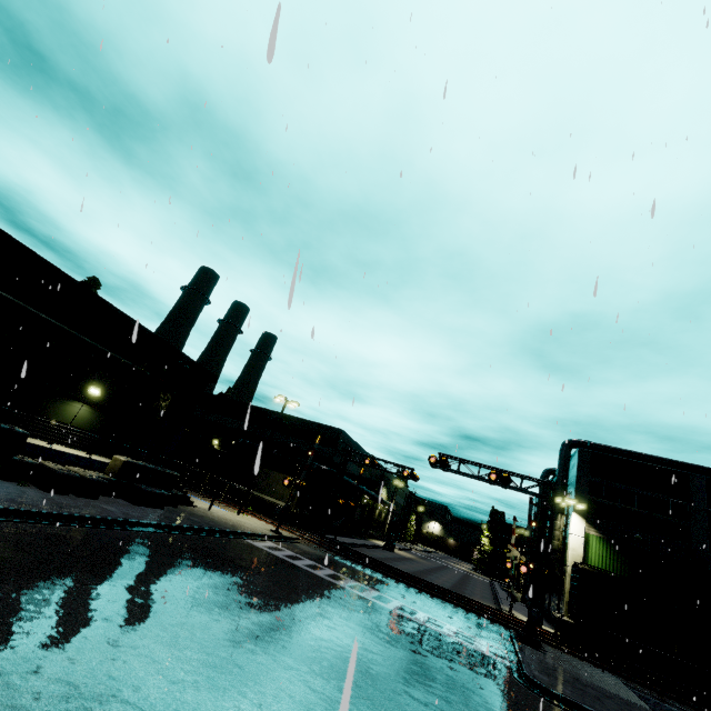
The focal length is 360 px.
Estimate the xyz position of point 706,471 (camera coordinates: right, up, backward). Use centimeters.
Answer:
(2961, -981, -3003)

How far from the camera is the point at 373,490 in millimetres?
56281

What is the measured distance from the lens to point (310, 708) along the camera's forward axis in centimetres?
690

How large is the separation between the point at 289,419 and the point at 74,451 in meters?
26.8

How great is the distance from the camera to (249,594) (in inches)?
469

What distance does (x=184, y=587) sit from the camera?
10.6m

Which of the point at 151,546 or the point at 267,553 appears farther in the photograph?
the point at 267,553

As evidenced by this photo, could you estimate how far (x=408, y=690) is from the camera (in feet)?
30.2

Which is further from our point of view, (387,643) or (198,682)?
(387,643)

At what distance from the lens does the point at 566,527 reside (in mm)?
29703

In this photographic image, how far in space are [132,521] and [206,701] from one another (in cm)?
1095

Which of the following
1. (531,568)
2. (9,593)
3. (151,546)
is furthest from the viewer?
(531,568)

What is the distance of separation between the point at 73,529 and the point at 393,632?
39.6 ft

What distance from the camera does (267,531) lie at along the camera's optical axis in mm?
25188

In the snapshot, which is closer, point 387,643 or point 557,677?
point 387,643

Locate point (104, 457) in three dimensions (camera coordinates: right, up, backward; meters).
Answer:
(-12.83, -5.20, -18.20)

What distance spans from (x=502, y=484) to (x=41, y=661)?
23905 millimetres

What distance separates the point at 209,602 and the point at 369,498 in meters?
43.6

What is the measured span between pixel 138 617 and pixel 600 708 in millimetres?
15954

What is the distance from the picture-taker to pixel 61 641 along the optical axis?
6172 millimetres

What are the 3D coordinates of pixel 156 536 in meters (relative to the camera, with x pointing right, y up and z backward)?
(-8.32, -7.53, -14.84)

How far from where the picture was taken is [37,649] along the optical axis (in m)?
5.77

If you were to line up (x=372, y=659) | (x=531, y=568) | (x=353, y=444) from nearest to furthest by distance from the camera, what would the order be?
(x=372, y=659)
(x=531, y=568)
(x=353, y=444)
